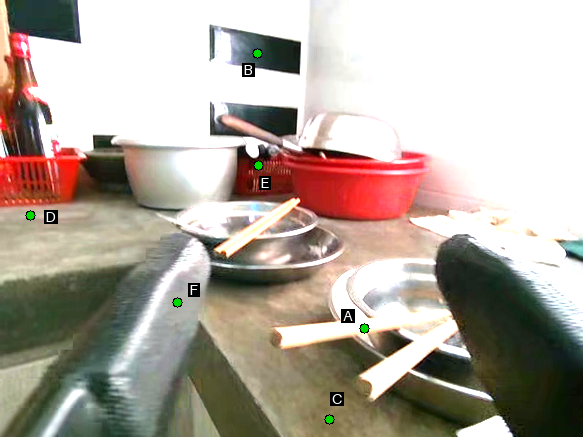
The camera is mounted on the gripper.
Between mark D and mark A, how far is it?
23.9in.
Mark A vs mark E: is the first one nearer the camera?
Yes.
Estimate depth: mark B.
39.9in.
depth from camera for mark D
22.8in.
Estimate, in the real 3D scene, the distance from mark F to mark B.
41.3in.
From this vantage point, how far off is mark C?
7.8in.
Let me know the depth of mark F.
2.8in.
